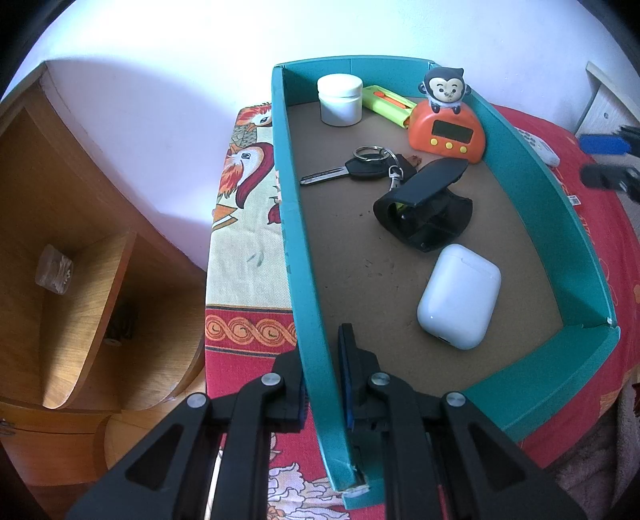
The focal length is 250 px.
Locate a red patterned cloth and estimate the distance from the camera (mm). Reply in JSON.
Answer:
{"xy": [248, 352], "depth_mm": 134}

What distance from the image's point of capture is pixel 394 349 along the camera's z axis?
0.119m

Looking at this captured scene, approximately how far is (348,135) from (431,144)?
0.236 ft

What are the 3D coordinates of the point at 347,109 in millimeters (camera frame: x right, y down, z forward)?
(26, -145, 188)

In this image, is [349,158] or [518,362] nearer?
[518,362]

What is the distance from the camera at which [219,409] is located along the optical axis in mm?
67

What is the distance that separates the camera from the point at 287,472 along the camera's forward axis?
3.86 inches

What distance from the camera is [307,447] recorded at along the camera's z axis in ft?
0.342

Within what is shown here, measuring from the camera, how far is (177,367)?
0.469m

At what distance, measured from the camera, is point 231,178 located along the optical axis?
0.200 m

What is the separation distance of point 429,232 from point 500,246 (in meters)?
0.062

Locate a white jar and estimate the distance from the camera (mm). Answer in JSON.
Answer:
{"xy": [340, 100], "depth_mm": 182}

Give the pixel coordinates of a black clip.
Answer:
[424, 208]

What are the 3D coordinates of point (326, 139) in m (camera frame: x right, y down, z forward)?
(0.007, -0.112, 0.191)

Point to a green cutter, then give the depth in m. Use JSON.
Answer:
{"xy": [386, 102], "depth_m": 0.197}

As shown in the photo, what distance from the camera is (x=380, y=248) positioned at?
146 mm

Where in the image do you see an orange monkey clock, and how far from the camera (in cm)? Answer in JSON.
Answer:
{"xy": [444, 124], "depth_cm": 15.1}

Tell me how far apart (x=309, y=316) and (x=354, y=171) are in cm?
12.2

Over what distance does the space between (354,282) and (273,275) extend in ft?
0.168

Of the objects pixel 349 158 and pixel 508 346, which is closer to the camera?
pixel 508 346

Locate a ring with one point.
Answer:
(356, 155)

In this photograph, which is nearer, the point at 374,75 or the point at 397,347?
the point at 397,347

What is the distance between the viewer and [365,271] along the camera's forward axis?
0.141m
